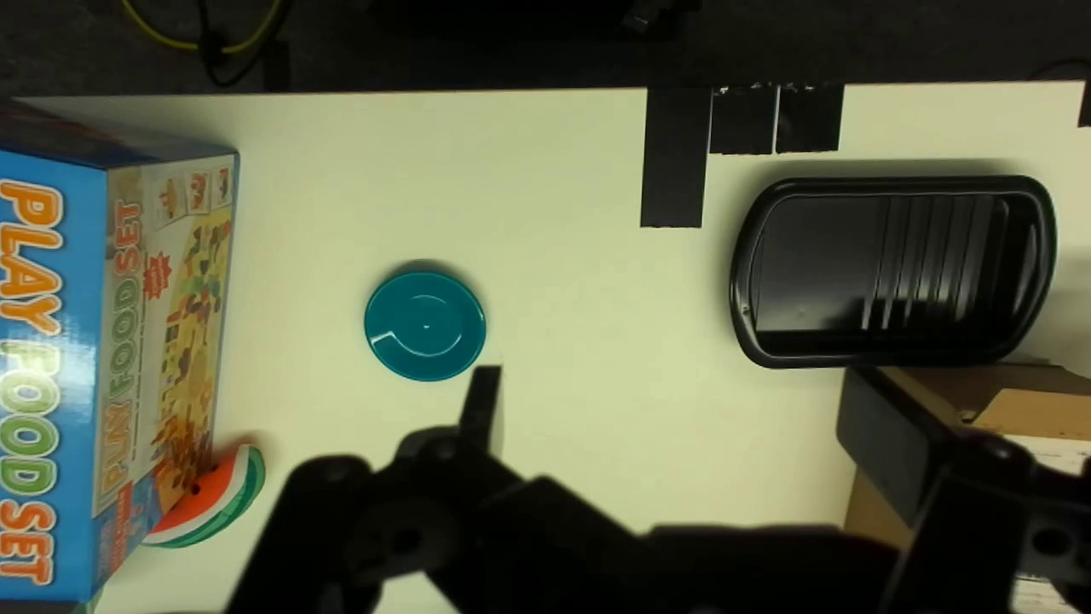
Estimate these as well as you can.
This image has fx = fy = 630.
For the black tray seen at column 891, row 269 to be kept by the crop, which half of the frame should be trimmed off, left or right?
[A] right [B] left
[B] left
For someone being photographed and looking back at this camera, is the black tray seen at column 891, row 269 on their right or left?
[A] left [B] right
[A] left
